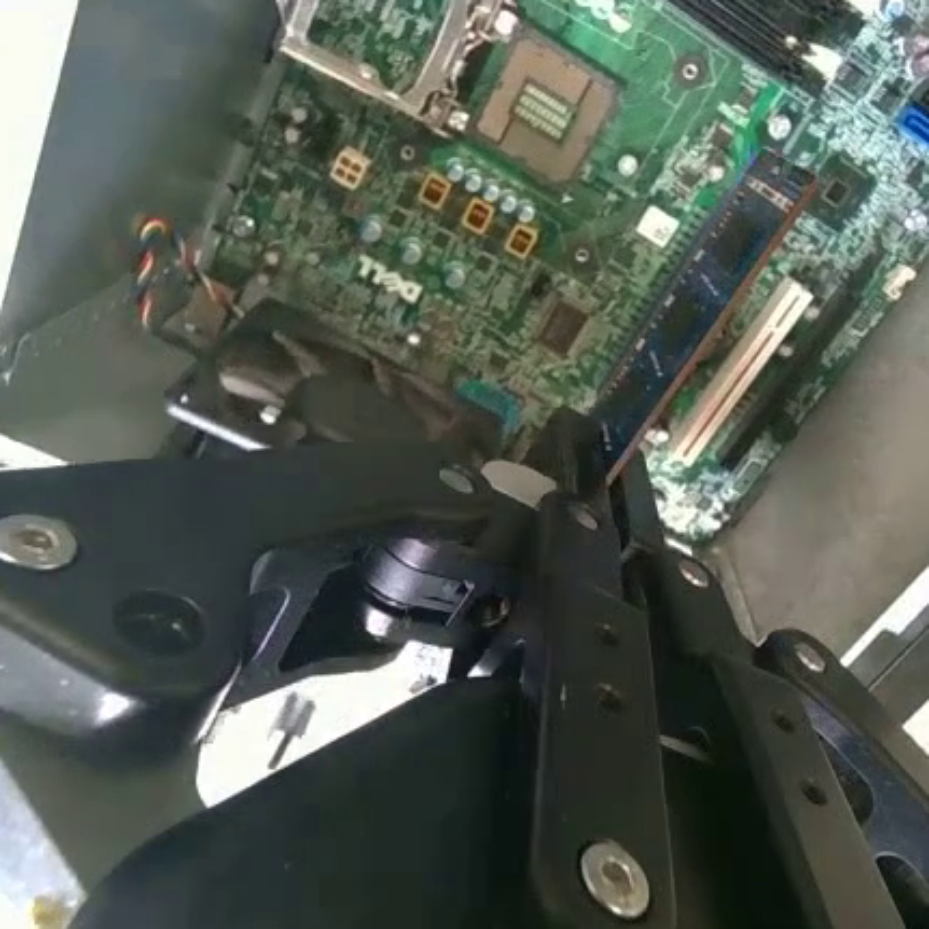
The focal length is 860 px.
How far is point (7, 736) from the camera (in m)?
0.065
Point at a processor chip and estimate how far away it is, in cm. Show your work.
Pixel: (548, 106)
Edge pixels: (515, 160), (574, 57)
Size in pixels = √((574 − 515)² + (160 − 57)²) = 119 px
Actual size ≈ 4.1 cm
Distance = focal length × actual size / size in pixels = 860 × 4.1 / 119 = 29.6 cm
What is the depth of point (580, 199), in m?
0.325
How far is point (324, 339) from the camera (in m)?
0.289
